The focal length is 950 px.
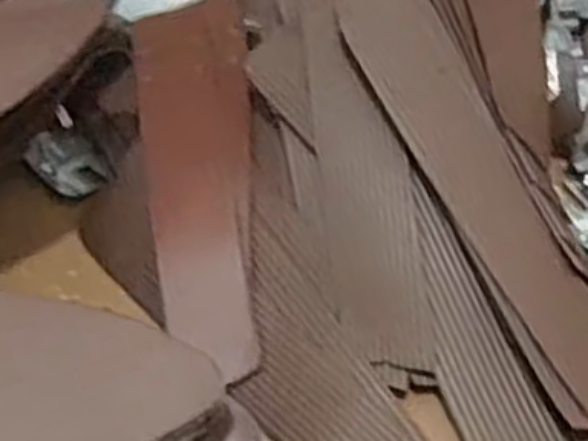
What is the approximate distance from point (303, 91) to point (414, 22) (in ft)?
0.160

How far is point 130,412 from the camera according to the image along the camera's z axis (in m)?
0.241

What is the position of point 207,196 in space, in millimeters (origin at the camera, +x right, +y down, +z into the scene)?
(-32, -9, 360)

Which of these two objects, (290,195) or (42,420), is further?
(290,195)

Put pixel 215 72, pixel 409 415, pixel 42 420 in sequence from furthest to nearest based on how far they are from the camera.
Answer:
pixel 215 72, pixel 409 415, pixel 42 420

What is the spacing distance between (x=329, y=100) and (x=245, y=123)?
38 mm

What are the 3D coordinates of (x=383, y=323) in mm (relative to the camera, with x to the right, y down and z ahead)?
(31, 36, 331)

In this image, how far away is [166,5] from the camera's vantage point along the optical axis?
0.412 m

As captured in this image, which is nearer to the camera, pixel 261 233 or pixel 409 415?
pixel 409 415

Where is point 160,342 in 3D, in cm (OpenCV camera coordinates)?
(-3.5, 3.1, 24.9)

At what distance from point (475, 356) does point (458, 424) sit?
0.077ft

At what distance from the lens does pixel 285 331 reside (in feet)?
1.098

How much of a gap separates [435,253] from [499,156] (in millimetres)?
43

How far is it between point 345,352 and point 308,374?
0.048 feet

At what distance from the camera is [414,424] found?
317 millimetres

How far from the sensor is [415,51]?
0.349 metres

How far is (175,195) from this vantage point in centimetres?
36.2

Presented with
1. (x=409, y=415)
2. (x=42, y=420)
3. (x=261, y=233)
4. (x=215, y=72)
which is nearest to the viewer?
(x=42, y=420)

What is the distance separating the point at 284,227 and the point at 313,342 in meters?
0.045

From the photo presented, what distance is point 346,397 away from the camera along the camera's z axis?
32.4 centimetres

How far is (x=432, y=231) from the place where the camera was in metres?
0.336

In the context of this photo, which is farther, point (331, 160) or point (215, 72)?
point (215, 72)

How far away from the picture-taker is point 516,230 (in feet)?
1.082
